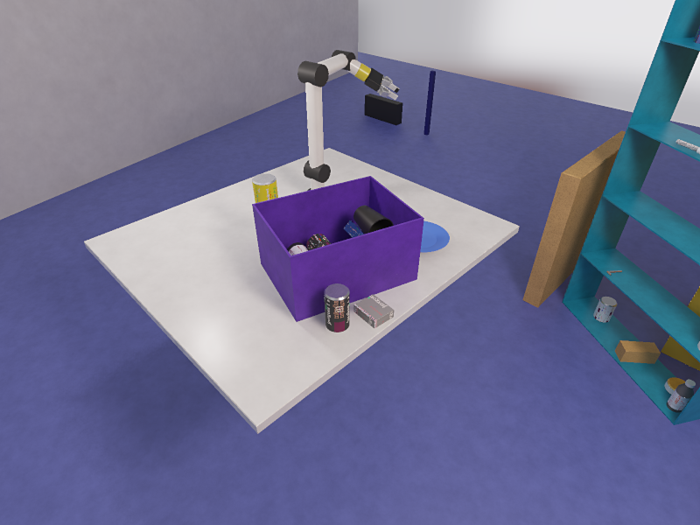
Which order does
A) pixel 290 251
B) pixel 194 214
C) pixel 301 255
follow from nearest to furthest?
pixel 301 255 → pixel 290 251 → pixel 194 214

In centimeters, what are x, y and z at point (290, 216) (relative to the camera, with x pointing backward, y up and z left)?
(-139.9, 14.3, 18.3)

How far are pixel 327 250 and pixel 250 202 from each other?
0.734m

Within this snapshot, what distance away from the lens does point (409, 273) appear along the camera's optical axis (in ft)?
4.434

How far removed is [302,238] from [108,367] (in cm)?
116.1

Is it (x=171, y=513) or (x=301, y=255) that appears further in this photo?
(x=171, y=513)

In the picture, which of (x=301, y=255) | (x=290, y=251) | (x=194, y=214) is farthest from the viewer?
(x=194, y=214)

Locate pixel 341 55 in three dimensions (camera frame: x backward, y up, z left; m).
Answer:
(-1.807, 0.830, 0.033)

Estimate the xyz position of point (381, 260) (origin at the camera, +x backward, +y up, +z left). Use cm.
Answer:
(-126.5, 0.6, -9.0)

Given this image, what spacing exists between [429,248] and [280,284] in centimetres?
52.6

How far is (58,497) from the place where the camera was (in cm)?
152.0

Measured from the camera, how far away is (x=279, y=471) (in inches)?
62.69

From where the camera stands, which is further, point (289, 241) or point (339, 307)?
point (289, 241)

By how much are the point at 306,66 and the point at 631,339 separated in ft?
6.106

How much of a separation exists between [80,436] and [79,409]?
0.439 ft

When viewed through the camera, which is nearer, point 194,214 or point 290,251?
point 290,251

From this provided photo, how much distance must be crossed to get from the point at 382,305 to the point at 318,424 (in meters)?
0.737

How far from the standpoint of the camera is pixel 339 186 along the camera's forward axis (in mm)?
1426

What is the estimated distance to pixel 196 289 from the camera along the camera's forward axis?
1350mm

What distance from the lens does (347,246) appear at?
1176 mm

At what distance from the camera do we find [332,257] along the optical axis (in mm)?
1171

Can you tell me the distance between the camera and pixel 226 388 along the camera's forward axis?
106.2cm

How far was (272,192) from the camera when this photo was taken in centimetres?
137.4
